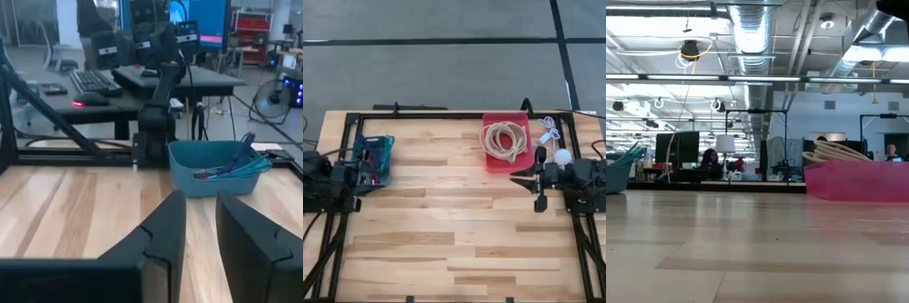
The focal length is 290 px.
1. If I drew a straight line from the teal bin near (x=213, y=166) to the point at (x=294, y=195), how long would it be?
20.0 centimeters
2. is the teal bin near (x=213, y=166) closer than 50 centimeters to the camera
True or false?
false
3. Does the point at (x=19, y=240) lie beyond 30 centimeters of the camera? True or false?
true
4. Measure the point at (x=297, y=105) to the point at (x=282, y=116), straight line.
83.9 centimeters
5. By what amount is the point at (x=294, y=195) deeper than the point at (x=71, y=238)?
13.7 centimeters
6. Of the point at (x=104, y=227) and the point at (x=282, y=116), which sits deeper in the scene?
the point at (x=282, y=116)
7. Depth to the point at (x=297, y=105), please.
491.4 centimeters
